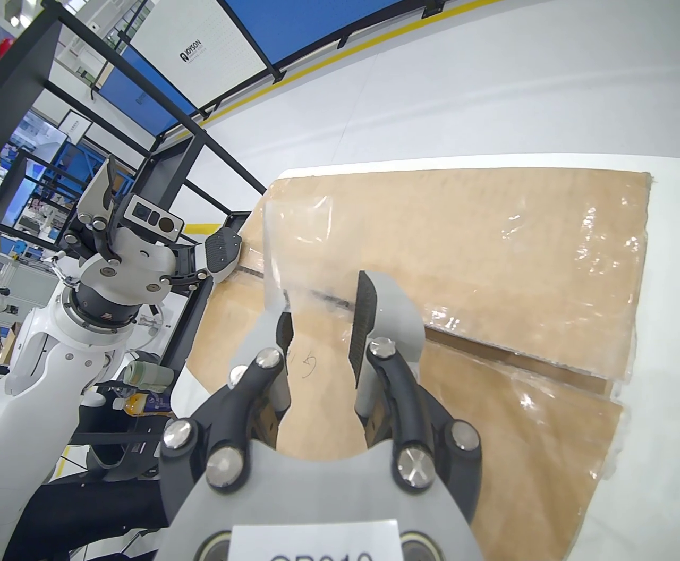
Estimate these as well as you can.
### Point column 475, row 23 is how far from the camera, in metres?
1.361

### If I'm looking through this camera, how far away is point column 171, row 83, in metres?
2.693

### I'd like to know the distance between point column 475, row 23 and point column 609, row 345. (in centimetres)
212.3

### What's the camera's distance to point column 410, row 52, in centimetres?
155.3

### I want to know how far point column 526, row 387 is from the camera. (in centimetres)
12.2

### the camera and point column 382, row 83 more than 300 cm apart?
no

